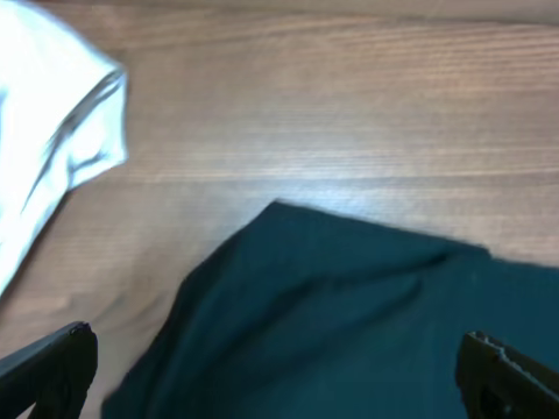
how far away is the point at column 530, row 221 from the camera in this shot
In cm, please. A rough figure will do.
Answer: 34
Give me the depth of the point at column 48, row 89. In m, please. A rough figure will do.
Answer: 0.25
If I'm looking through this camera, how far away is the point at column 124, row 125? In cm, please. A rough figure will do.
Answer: 31
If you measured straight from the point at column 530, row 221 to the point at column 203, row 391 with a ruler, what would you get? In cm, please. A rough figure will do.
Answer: 32
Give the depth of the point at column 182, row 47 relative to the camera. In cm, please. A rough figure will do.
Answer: 34
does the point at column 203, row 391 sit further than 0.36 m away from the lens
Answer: no
